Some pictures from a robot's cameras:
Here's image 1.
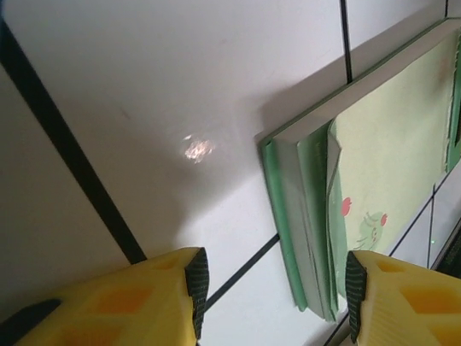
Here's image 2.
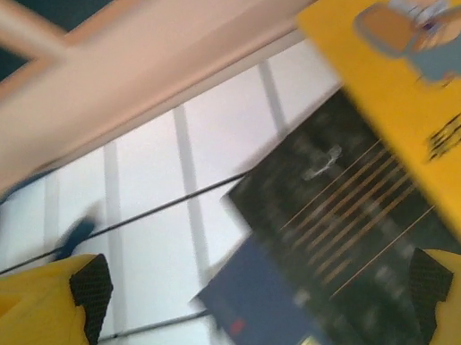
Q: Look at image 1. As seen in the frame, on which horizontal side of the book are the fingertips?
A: left
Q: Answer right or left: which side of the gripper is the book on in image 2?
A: right
